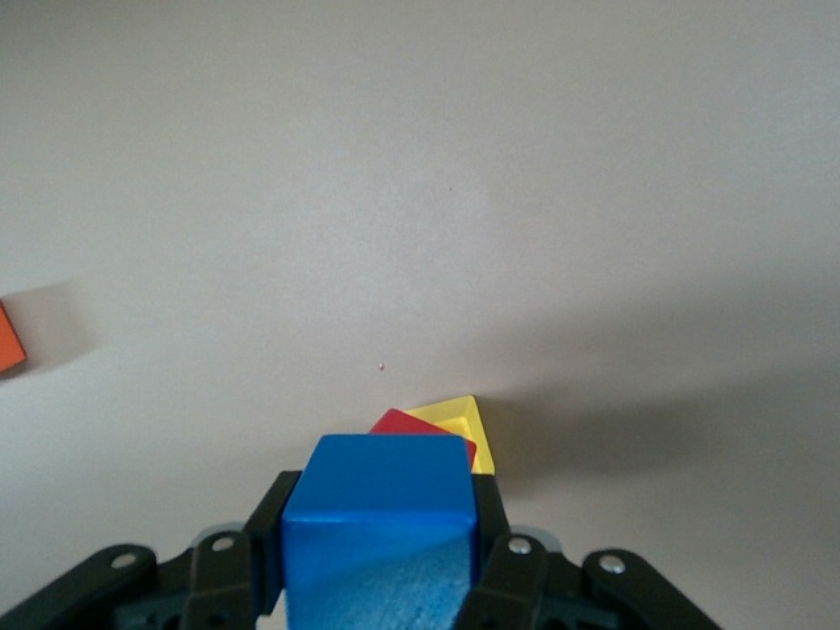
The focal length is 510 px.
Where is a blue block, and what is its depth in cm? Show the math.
Location: (381, 519)
Opposite edges: (282, 532), (474, 532)
Size in the image = 474 - 282 = 192 px
Real size ≈ 4.8 cm
Depth = focal length · real size / size in the image = 510 · 4.8 / 192 = 12.8 cm
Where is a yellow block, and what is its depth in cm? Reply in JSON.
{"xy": [456, 414], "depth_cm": 28.4}
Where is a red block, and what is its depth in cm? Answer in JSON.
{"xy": [395, 420], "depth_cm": 25.8}
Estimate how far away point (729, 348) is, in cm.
27.8
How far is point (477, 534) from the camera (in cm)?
12.5
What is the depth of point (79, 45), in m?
0.33
